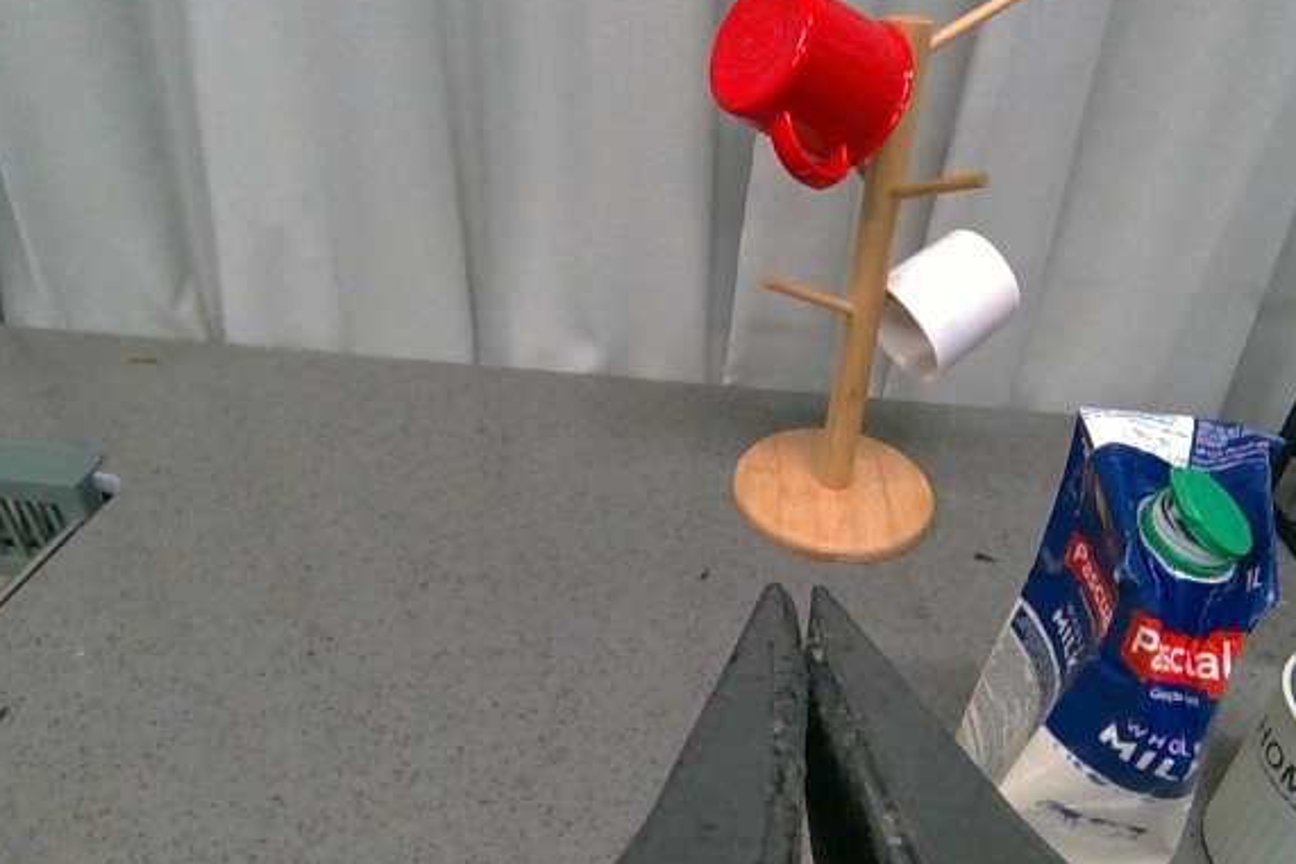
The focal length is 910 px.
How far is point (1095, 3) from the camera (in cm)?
54.1
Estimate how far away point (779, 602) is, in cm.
9.3
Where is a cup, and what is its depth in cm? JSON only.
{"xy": [815, 73], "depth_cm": 39.1}
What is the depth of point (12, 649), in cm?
44.7
